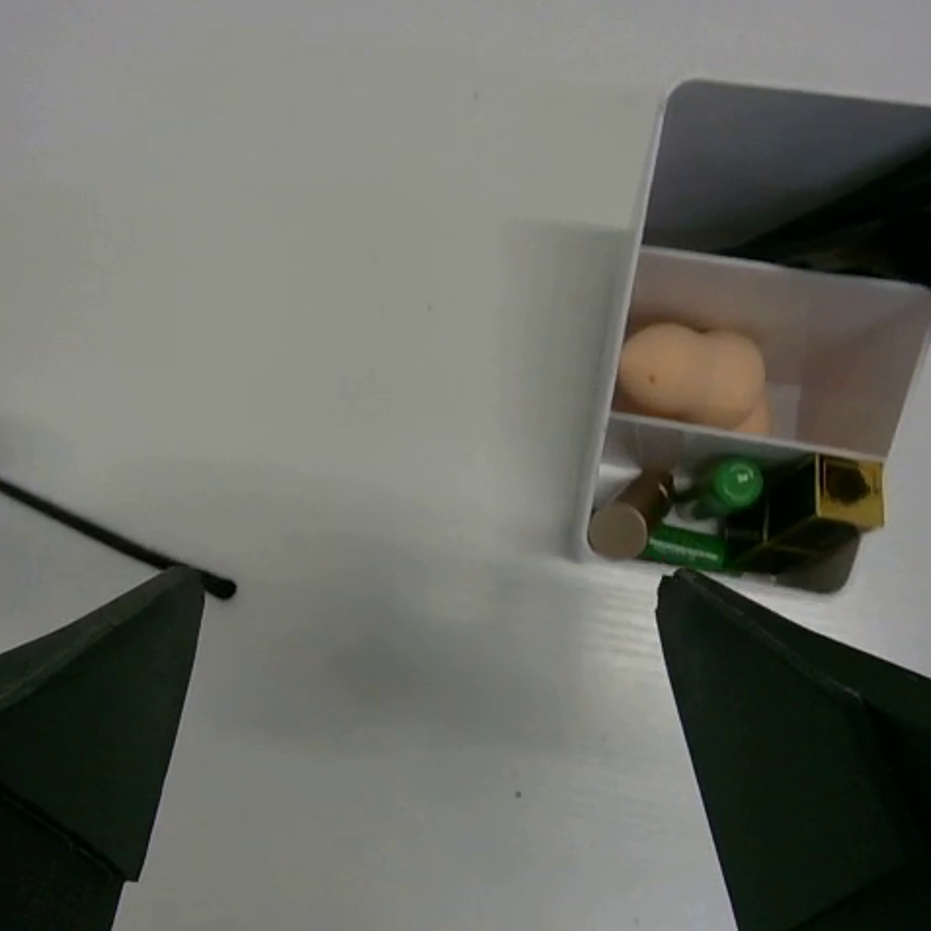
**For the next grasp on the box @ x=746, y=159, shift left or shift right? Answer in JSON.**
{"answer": "right"}

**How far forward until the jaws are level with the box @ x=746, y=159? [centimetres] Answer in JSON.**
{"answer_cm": 17.1}

